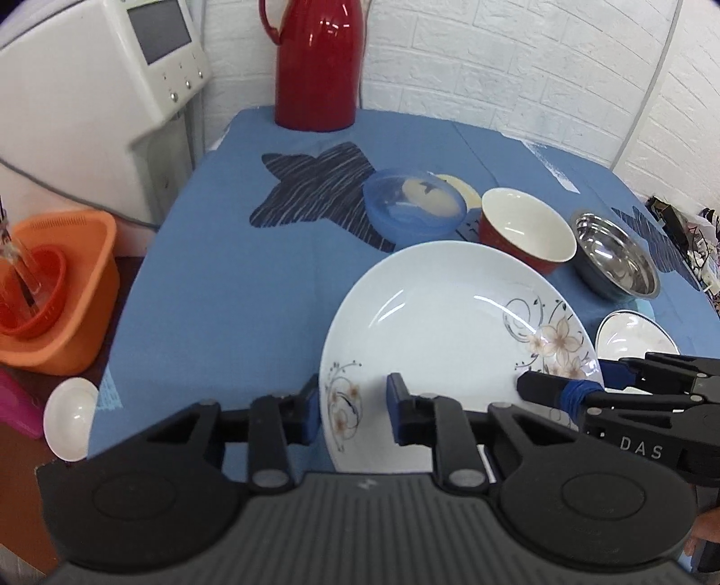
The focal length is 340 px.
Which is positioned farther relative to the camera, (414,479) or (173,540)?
(414,479)

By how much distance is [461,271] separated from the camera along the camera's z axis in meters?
0.202

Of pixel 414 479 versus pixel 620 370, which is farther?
pixel 620 370

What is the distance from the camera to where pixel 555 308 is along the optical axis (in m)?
0.198

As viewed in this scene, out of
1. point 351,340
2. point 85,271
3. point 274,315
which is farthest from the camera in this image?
point 85,271

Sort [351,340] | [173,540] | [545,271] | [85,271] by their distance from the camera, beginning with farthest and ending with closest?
[85,271] > [545,271] > [351,340] > [173,540]

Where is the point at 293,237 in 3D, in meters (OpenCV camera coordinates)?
(-0.076, -0.060, 0.315)

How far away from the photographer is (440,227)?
309 mm

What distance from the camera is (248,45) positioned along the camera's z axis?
1.425 feet

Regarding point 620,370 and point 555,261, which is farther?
point 555,261

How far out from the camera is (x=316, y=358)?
0.241 m

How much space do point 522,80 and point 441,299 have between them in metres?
0.604

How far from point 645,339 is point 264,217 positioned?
0.435 meters

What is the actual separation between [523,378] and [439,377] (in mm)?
52

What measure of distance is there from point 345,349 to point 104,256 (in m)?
0.405

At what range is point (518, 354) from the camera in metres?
0.196

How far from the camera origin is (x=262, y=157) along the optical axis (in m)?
0.403

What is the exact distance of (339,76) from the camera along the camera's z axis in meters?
0.426

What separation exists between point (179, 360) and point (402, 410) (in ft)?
0.624

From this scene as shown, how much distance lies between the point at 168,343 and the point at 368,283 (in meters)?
0.170

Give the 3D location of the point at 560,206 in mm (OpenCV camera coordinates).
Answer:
(295, -145, 451)

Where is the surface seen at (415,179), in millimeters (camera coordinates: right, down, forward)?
(49, -135, 362)

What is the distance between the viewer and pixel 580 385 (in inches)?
5.84
